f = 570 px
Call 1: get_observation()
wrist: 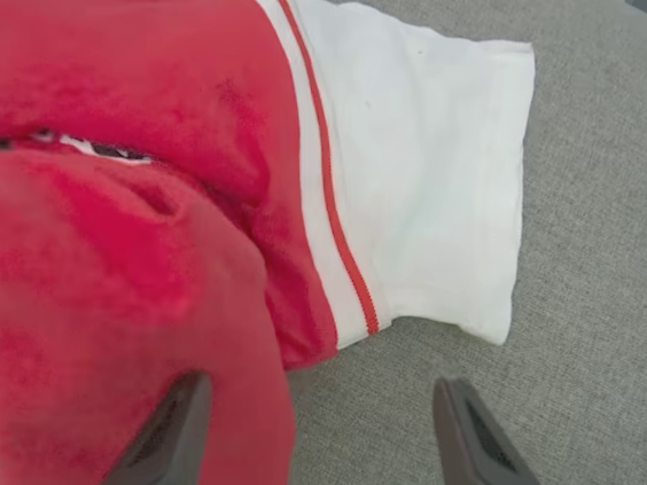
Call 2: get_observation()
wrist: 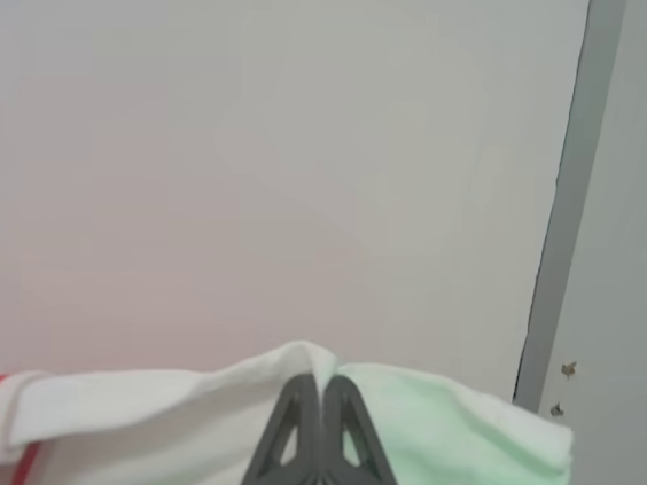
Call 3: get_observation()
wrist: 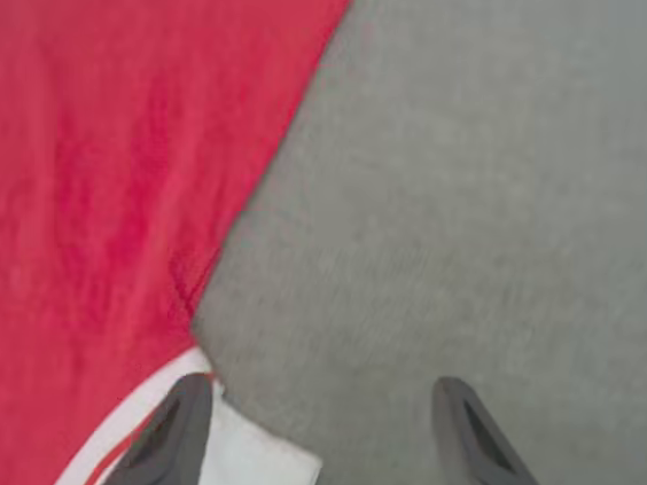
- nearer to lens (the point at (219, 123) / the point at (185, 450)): the point at (185, 450)
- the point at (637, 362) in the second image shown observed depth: 389 millimeters
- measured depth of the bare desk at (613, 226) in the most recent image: 214 millimeters
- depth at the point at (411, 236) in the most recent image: 213 millimeters
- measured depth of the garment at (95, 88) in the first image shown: 144 millimeters
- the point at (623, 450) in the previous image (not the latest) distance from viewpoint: 408 millimeters
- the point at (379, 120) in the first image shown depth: 174 millimeters
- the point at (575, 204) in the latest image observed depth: 218 millimeters
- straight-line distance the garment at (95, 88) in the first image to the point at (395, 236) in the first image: 91 millimeters
